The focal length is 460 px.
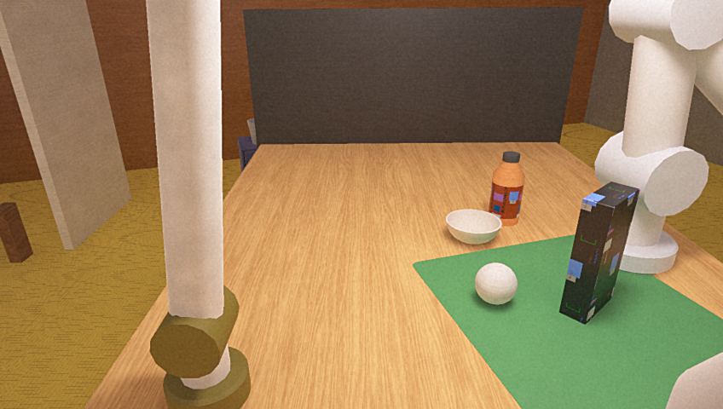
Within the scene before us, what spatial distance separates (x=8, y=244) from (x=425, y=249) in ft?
6.73

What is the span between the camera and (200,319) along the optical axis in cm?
42.2

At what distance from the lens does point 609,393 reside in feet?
1.61

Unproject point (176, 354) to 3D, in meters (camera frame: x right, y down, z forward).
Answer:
(-0.172, 0.140, 0.425)

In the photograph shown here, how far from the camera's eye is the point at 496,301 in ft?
2.01

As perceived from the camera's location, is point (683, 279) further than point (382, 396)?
Yes

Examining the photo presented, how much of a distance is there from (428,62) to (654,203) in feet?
2.46

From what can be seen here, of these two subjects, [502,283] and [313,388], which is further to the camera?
[502,283]

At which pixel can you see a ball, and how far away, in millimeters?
[495,283], 605 millimeters

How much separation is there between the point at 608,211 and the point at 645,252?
0.23 metres

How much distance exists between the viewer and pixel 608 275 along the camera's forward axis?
0.60m

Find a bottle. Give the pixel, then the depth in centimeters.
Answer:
(507, 189), 82.3 centimeters

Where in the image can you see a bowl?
(474, 225)

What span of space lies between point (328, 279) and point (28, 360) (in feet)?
4.45

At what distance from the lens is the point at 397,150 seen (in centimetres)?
128.3

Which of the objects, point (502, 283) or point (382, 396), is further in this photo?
point (502, 283)

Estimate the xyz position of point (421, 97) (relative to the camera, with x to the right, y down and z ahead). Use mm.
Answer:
(170, -303, 1290)

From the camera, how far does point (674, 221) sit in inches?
92.79

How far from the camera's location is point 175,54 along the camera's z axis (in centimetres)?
32.5

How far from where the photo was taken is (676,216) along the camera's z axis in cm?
241.1

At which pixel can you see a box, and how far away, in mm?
[598,250], 552 mm
